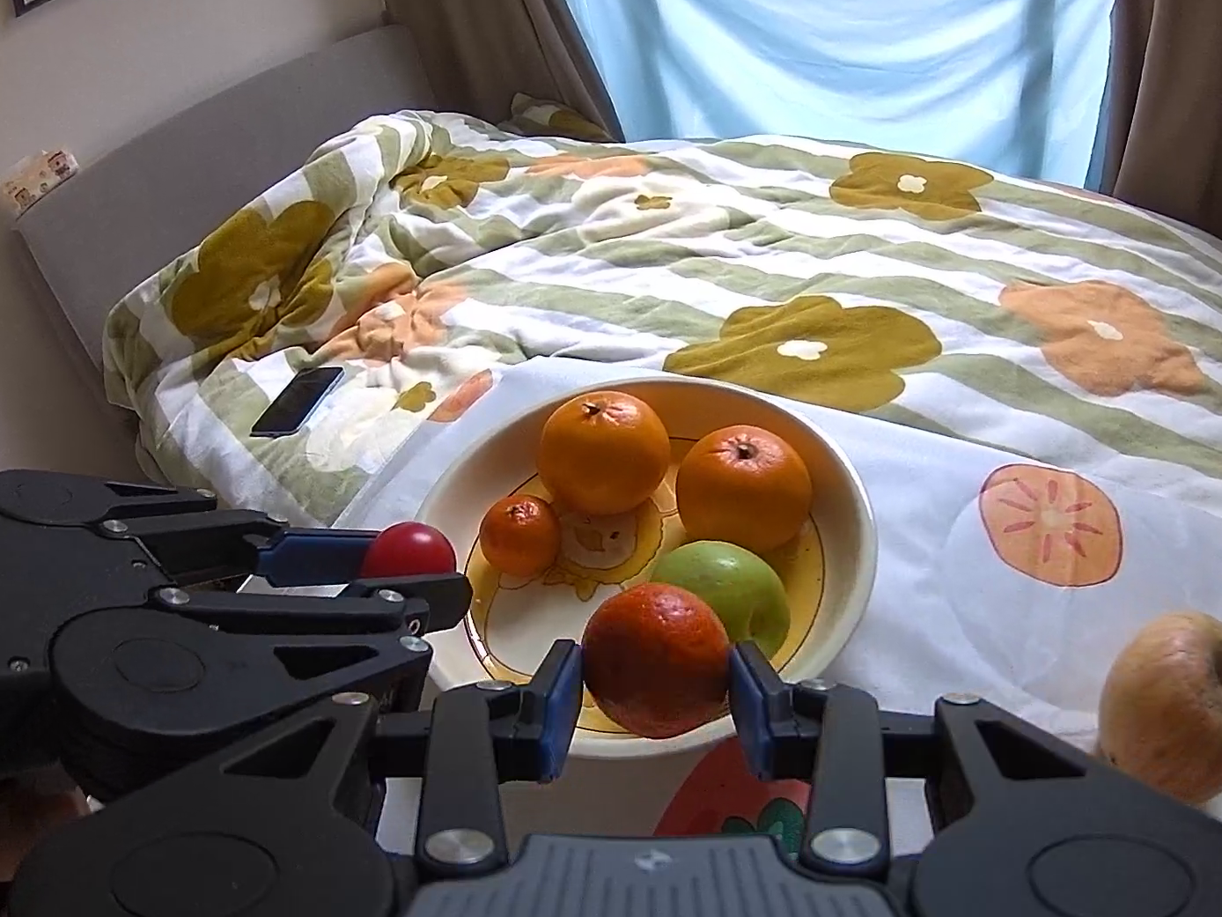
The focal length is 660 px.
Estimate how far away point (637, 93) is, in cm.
143.3
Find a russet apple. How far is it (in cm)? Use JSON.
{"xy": [1183, 704], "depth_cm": 15.5}
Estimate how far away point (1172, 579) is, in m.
0.25
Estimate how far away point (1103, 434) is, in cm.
55.6
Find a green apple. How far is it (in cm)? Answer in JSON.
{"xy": [725, 585], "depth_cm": 22.2}
